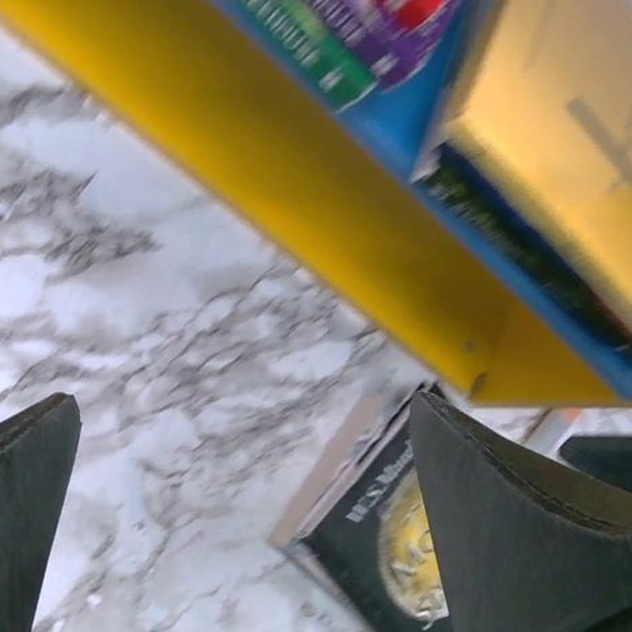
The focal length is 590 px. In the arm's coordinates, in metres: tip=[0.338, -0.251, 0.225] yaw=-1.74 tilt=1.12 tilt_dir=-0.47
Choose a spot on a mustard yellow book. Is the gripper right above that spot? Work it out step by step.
Mustard yellow book: at (579, 122)
Where the gripper would land: (57, 419)
Error right in the image ≈ 0.184 m
Error up in the image ≈ 0.137 m
Image right, in the arm's axes = (cos(yaw), sin(yaw)) = (cos(-1.74), sin(-1.74)) = (-0.168, -0.986)
Image up, in the arm's axes = (-sin(yaw), cos(yaw)) = (0.986, -0.168)
Move = error right × image right + error up × image up = 0.184 × (-0.168, -0.986) + 0.137 × (0.986, -0.168) = (0.104, -0.204) m
Target = tip + move = (0.338, -0.251) + (0.104, -0.204) = (0.442, -0.455) m
Length of the move = √(0.104² + (-0.204)²) = 0.229 m
Lined up (within 0.02 m)? 0.229 ≥ 0.02, so no
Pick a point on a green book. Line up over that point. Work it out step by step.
Green book: at (327, 61)
Where the gripper would land: (57, 419)
Error right in the image ≈ 0.064 m
Error up in the image ≈ 0.147 m
Image right, in the arm's axes = (cos(yaw), sin(yaw)) = (cos(-1.74), sin(-1.74)) = (-0.168, -0.986)
Image up, in the arm's axes = (-sin(yaw), cos(yaw)) = (0.986, -0.168)
Move = error right × image right + error up × image up = 0.064 × (-0.168, -0.986) + 0.147 × (0.986, -0.168) = (0.134, -0.088) m
Target = tip + move = (0.338, -0.251) + (0.134, -0.088) = (0.472, -0.339) m
Length of the move = √(0.134² + (-0.088)²) = 0.160 m
Lined up already (within 0.02 m)? 0.160 ≥ 0.02, so no
